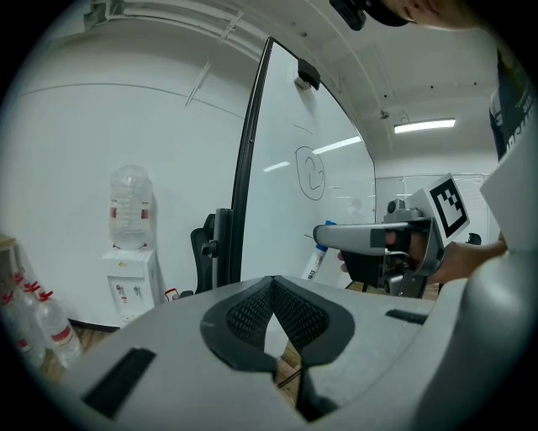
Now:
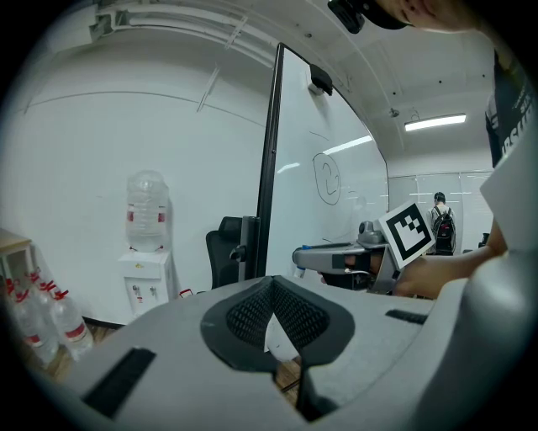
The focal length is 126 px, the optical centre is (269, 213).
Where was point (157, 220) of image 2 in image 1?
[140, 216]
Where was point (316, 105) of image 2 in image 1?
[302, 99]
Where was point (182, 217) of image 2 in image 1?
[167, 214]
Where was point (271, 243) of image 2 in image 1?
[246, 238]
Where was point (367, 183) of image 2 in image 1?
[354, 181]
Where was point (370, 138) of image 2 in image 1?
[359, 139]
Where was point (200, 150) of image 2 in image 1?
[187, 145]
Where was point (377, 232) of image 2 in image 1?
moved
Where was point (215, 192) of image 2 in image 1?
[201, 188]
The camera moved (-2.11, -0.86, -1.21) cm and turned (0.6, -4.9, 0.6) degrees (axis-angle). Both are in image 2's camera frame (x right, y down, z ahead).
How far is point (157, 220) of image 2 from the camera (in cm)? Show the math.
In image 1: (140, 216)
Lens distortion: too large to triangulate
Estimated depth ≈ 63.3 cm
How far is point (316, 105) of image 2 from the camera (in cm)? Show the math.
In image 1: (302, 99)
Lens distortion: too large to triangulate
Estimated depth ≈ 27.9 cm
